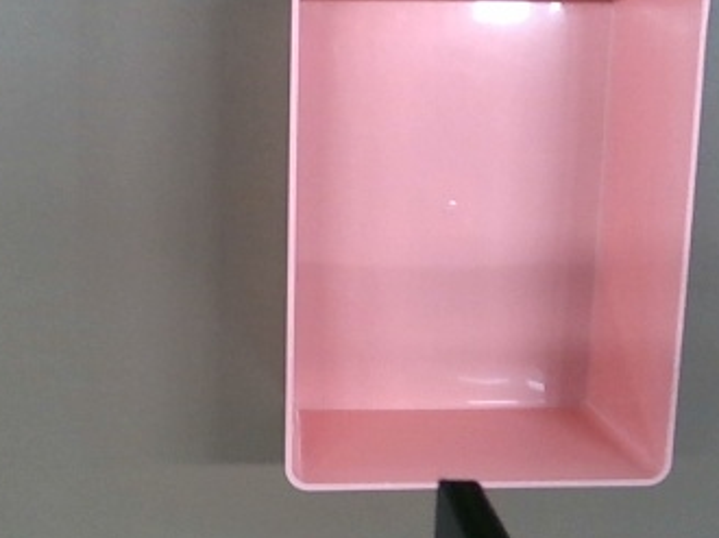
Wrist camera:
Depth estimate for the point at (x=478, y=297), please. 628 millimeters
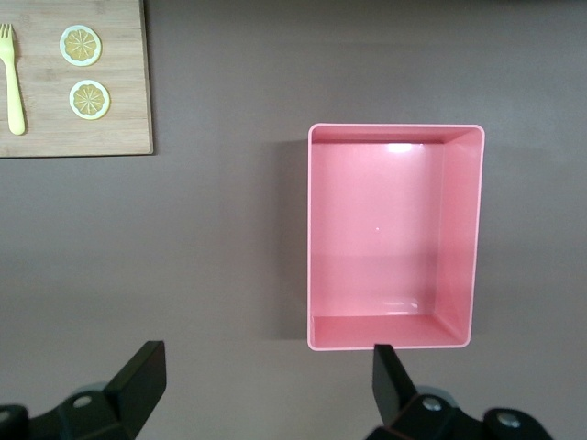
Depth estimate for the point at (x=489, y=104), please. 574 millimeters
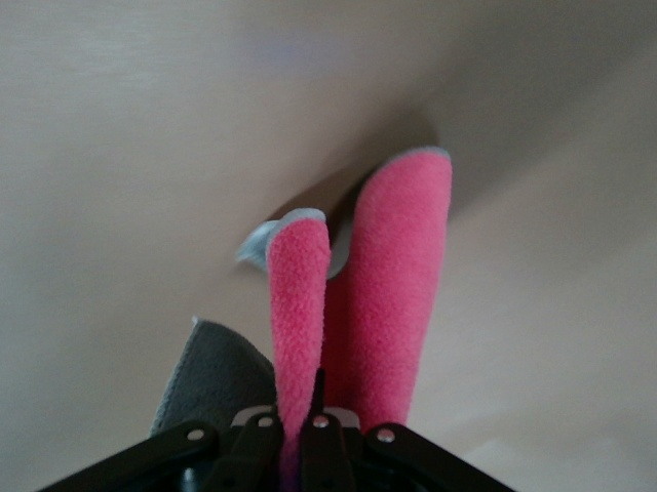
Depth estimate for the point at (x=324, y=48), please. 196 millimeters
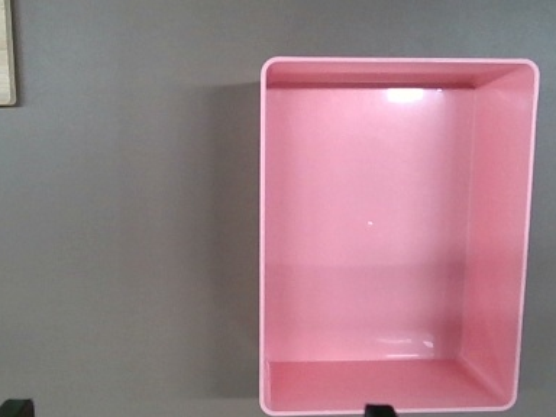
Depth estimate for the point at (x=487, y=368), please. 579 millimeters
